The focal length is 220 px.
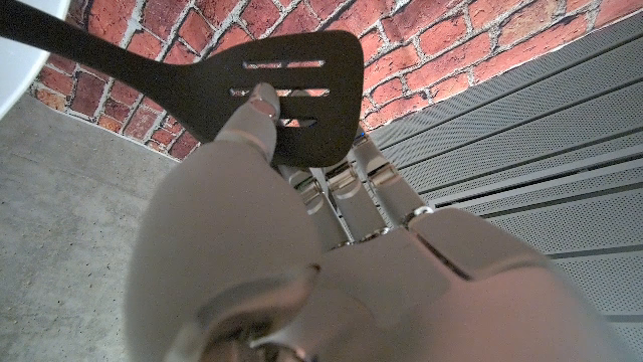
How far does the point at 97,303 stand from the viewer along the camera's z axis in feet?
2.141

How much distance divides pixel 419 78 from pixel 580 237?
1112mm

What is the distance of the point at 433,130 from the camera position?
1.566 meters

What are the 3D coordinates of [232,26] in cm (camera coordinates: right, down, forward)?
(-19.3, -34.0, 51.2)

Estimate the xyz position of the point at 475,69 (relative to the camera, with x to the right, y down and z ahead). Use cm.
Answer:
(38.8, -26.4, 54.3)

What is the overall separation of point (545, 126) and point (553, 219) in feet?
1.549

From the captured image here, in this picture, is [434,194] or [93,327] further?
[434,194]

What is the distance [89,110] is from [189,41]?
0.463 meters

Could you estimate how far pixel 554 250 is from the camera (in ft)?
3.416

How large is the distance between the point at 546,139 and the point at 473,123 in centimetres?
35.6

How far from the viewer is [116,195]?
30.03 inches

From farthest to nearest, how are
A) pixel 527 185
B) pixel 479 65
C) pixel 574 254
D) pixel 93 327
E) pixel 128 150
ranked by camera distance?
pixel 527 185 → pixel 574 254 → pixel 128 150 → pixel 93 327 → pixel 479 65

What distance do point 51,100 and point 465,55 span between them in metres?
1.186

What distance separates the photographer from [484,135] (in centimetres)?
137.2

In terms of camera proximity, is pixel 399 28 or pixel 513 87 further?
pixel 513 87

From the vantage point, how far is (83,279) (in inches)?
25.43

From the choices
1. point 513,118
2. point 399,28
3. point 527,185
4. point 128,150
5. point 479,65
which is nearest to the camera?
point 399,28

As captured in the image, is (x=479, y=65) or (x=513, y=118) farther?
(x=513, y=118)

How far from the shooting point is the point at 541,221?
3.598 feet

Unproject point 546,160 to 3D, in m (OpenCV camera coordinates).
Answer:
(1.191, -0.130, 1.155)

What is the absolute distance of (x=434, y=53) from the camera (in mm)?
523

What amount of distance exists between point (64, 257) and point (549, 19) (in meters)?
1.291

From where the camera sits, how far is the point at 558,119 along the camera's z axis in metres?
1.171
